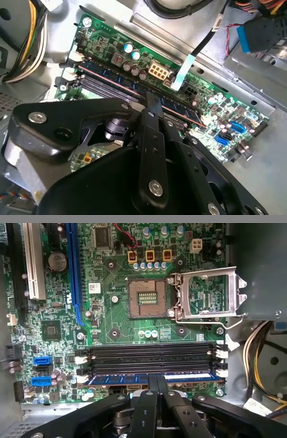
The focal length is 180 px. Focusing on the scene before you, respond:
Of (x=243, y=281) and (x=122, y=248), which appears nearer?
(x=243, y=281)

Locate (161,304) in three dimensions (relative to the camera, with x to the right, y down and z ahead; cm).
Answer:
(1.9, -3.0, 19.4)

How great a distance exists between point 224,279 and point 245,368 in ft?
0.356

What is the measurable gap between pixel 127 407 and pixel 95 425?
22 millimetres

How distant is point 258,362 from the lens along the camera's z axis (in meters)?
0.211

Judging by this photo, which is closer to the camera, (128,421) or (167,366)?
(128,421)

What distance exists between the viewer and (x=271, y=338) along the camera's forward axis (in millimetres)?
208

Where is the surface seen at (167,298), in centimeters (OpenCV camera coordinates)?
(2.5, -3.7, 19.5)

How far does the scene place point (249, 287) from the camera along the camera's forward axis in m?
0.165

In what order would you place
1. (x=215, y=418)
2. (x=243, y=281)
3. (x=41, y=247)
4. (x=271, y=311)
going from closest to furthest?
(x=215, y=418)
(x=271, y=311)
(x=243, y=281)
(x=41, y=247)

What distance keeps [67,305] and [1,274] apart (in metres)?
0.080

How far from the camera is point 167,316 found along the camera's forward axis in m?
0.196

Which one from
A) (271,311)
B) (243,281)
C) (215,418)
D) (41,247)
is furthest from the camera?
(41,247)

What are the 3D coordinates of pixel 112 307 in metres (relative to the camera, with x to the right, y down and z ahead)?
(-0.035, -0.028, 0.197)

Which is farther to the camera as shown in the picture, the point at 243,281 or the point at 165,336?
the point at 165,336

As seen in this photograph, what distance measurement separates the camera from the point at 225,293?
19.3 cm

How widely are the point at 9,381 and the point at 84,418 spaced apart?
16.7cm

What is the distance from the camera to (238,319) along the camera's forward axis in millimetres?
206

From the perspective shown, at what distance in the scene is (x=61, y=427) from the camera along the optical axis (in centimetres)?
7.9

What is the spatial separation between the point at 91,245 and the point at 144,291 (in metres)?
0.075

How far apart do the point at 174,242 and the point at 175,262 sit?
0.021 meters

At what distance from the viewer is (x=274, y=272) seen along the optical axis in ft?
0.434

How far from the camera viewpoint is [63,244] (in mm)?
187
